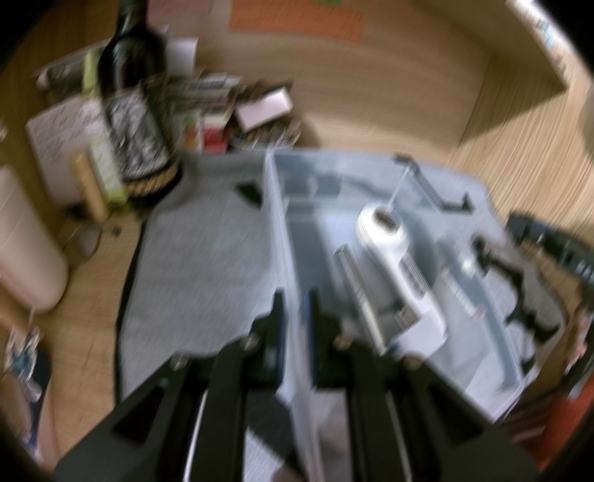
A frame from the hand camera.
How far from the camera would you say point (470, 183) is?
373 mm
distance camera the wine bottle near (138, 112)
135 mm
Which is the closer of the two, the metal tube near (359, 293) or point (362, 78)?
the metal tube near (359, 293)
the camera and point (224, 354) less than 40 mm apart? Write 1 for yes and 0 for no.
0
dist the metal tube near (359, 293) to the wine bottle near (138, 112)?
247 mm
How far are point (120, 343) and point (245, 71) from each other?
386 mm
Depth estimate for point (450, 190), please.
370 mm
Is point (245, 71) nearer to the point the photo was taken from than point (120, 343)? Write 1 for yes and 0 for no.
0
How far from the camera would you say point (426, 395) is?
48 mm
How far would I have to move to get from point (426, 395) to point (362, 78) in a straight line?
427 mm
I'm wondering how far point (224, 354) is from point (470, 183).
520 mm
